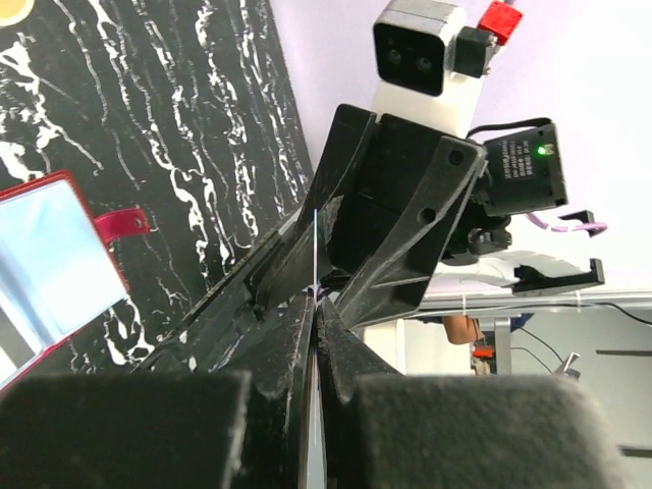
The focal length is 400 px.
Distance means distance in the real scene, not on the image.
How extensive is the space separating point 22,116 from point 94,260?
105mm

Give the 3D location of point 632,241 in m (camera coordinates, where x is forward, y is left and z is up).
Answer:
(0.721, -0.572, 0.010)

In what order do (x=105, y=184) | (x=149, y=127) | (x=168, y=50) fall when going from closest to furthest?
(x=105, y=184) < (x=149, y=127) < (x=168, y=50)

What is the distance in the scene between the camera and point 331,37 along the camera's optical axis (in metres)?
0.695

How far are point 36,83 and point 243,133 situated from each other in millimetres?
280

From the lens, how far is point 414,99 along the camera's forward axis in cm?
23.2

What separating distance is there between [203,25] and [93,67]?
0.197 metres

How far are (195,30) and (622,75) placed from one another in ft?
2.056

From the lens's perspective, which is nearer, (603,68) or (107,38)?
(107,38)

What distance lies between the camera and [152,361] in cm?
35.0

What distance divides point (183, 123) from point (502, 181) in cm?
31.8

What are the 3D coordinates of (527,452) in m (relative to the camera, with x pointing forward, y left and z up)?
(0.030, -0.016, -0.015)

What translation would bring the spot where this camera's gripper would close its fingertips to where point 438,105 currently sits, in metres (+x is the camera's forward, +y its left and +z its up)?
(0.078, -0.070, 0.100)

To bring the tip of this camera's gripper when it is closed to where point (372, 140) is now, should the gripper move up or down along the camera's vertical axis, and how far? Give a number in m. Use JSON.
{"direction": "up", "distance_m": 0.081}

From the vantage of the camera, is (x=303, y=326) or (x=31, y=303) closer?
(x=303, y=326)

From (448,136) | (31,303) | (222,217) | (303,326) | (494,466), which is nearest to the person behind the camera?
(494,466)

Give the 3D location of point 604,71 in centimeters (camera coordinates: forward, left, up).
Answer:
(61.0, -44.2, 27.1)

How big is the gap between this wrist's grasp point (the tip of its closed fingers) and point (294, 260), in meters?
0.068

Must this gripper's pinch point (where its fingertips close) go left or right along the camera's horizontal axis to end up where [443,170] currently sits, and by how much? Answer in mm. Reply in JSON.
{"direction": "right", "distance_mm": 66}

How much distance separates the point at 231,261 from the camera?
47.8cm

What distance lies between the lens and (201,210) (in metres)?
0.433

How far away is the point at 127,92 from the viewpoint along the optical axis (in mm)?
351

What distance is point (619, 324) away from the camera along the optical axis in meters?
1.573

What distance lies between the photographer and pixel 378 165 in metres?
0.233

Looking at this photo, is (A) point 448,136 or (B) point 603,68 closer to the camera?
(A) point 448,136

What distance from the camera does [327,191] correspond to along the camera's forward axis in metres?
0.221

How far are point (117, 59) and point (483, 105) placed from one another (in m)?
0.571
